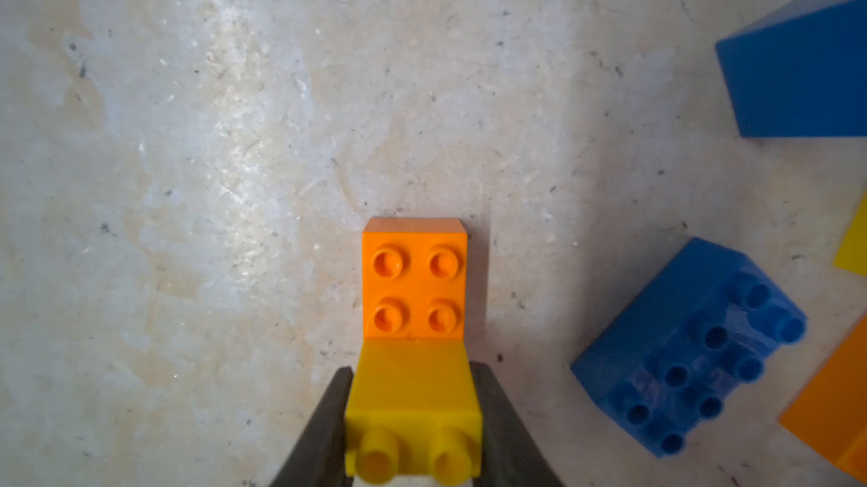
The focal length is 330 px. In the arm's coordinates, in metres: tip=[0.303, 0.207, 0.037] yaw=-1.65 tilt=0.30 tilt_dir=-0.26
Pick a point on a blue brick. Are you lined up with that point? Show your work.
Blue brick: at (692, 340)
Where the gripper would land: (410, 393)
Gap right in the picture ≈ 0.088 m
Gap up in the picture ≈ 0.012 m
Picture right, in the arm's axes = (cos(yaw), sin(yaw)) = (cos(-1.65), sin(-1.65)) = (-0.079, -0.997)
Picture up, in the arm's axes = (-sin(yaw), cos(yaw)) = (0.997, -0.079)
Move = gap right × picture right + gap up × picture up = 0.088 × (-0.079, -0.997) + 0.012 × (0.997, -0.079) = (0.005, -0.089) m
New position = tip + move = (0.303, 0.207) + (0.005, -0.089) = (0.308, 0.118) m
Length of the move = √(0.005² + (-0.089)²) = 0.089 m
Lined up (within 0.02 m)? 0.089 ≥ 0.02, so no
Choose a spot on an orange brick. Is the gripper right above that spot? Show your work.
Orange brick: at (413, 250)
Where the gripper would land: (410, 393)
Gap right in the picture ≈ 0.002 m
Gap up in the picture ≈ 0.038 m
Picture right, in the arm's axes = (cos(yaw), sin(yaw)) = (cos(-1.65), sin(-1.65)) = (-0.079, -0.997)
Picture up, in the arm's axes = (-sin(yaw), cos(yaw)) = (0.997, -0.079)
Move = gap right × picture right + gap up × picture up = 0.002 × (-0.079, -0.997) + 0.038 × (0.997, -0.079) = (0.038, -0.005) m
New position = tip + move = (0.303, 0.207) + (0.038, -0.005) = (0.341, 0.202) m
Length of the move = √(0.038² + (-0.005)²) = 0.038 m
Lined up (within 0.02 m)? 0.038 ≥ 0.02, so no
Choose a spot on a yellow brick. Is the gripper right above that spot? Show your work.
Yellow brick: at (413, 419)
Where the gripper would land: (410, 393)
Gap right in the picture ≈ 0.000 m
Gap up in the picture ≈ 0.010 m (measured in the arm's xy plane; from this camera angle, the point appears below the landing spot)
Picture right, in the arm's axes = (cos(yaw), sin(yaw)) = (cos(-1.65), sin(-1.65)) = (-0.079, -0.997)
Picture up, in the arm's axes = (-sin(yaw), cos(yaw)) = (0.997, -0.079)
Move = gap right × picture right + gap up × picture up = 0.000 × (-0.079, -0.997) + 0.010 × (0.997, -0.079) = (0.010, -0.001) m
New position = tip + move = (0.303, 0.207) + (0.010, -0.001) = (0.313, 0.206) m
Length of the move = √(0.010² + (-0.001)²) = 0.010 m
Lined up (within 0.02 m)? 0.010 < 0.02, so yes
